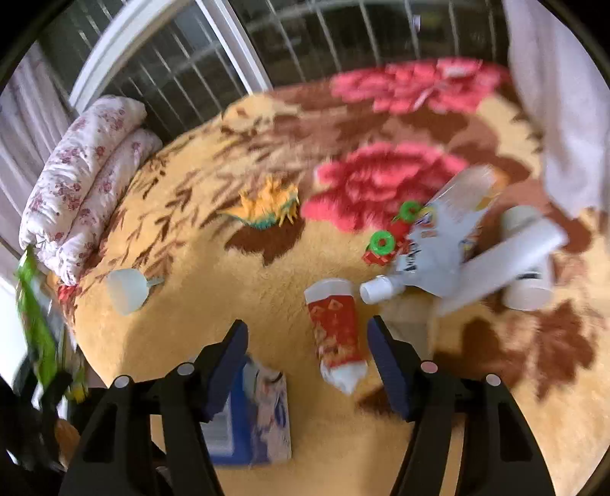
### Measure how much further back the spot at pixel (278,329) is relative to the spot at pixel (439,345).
Depth difference is 5.7 cm.

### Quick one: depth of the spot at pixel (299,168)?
I'd estimate 29.7 cm.

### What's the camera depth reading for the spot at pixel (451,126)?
Roughly 24.8 cm.

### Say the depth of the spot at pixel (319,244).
Approximately 23.5 cm.

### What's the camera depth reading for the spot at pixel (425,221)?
Around 15.5 cm.

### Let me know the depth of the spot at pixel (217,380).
It's 7.4 cm away.

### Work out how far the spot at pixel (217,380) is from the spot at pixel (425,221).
About 16.2 cm apart.

